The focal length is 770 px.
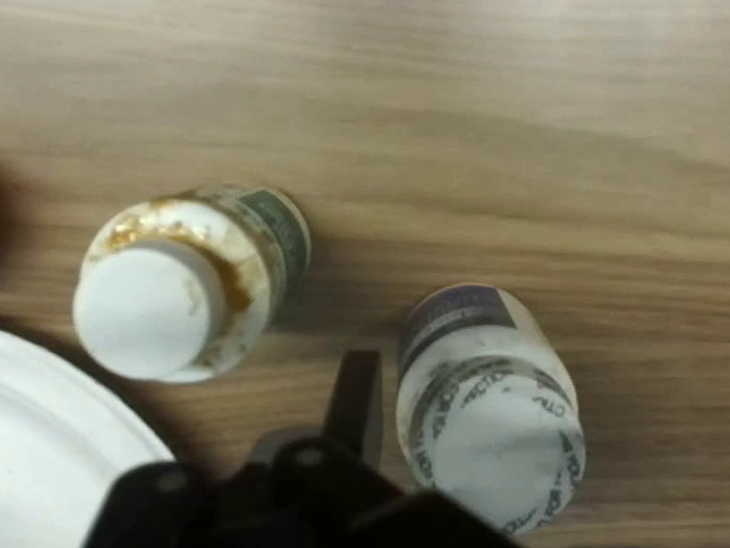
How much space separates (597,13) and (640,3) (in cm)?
1.3

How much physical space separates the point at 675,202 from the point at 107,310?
17.3cm

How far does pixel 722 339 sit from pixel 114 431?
0.19 m

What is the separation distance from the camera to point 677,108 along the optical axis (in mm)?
232

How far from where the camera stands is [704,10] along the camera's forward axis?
0.23 meters

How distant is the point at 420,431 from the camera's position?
0.567 ft

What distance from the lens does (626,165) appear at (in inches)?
9.32

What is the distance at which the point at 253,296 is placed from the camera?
0.570 feet

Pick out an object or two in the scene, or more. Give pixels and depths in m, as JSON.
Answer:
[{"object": "round white plate", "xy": [8, 478], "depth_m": 0.267}, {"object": "purple label", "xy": [462, 309], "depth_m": 0.214}, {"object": "green label", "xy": [158, 309], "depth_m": 0.154}]

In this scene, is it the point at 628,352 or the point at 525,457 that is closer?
the point at 525,457

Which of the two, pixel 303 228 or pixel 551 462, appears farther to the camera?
pixel 303 228

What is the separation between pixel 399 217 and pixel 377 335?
0.129 ft

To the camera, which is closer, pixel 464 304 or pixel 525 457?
pixel 525 457

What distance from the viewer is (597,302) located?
246 mm

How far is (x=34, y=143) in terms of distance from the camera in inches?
9.71

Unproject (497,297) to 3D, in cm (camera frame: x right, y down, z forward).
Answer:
(4.0, 0.7, 22.9)

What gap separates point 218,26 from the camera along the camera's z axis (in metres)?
0.24

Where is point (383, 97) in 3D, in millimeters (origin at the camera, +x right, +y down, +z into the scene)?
(6, -54, 237)
